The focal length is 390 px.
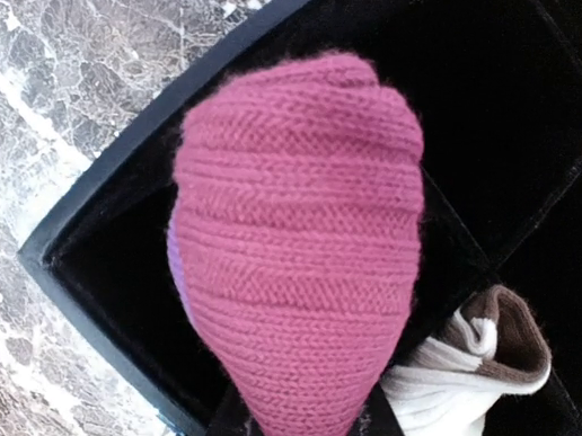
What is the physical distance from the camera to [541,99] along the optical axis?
0.120 meters

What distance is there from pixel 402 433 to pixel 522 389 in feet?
0.186

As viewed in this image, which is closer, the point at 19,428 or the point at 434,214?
the point at 434,214

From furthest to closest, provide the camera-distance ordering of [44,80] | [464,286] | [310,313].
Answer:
[44,80]
[464,286]
[310,313]

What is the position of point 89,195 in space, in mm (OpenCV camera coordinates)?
(-42, -5, 74)

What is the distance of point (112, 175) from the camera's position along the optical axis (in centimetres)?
7.4

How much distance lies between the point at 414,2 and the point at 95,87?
0.140 m

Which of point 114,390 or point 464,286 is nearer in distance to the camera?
point 464,286

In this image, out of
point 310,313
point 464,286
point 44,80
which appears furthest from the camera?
point 44,80

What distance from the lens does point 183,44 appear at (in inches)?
5.69

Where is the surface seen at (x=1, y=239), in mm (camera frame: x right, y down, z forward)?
(-135, 9, 146)

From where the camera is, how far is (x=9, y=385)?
0.151 metres

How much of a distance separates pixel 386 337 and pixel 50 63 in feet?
0.567

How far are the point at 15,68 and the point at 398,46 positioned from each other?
174 mm

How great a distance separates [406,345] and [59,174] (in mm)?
150

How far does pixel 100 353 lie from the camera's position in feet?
0.253

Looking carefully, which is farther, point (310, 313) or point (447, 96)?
point (447, 96)

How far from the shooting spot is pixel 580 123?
10.8cm

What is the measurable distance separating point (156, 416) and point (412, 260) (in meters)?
0.154

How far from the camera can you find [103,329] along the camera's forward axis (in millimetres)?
77

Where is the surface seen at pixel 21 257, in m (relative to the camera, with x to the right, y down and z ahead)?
(-0.062, 0.009, 0.074)

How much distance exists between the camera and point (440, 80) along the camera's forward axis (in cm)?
14.9

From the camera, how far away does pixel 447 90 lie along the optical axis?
14.9 centimetres
